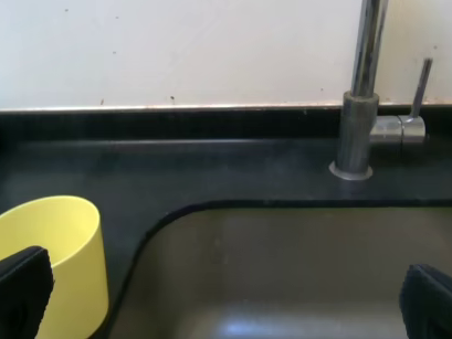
Is there more horizontal room between the faucet and the right edge of the photo than between it and the left edge?
no
If I put my fingers on the right side of the faucet, from the camera's view, are they between the faucet and the yellow cup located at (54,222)?
no
If this image were rotated 180 degrees, which side of the gripper would the yellow cup be on, right or left?
right
If the photo were rotated 90 degrees clockwise, which would be further left: the yellow cup or the faucet?
the yellow cup
After turning the picture upside down, would the yellow cup end up nearer the bottom edge than the faucet?
no
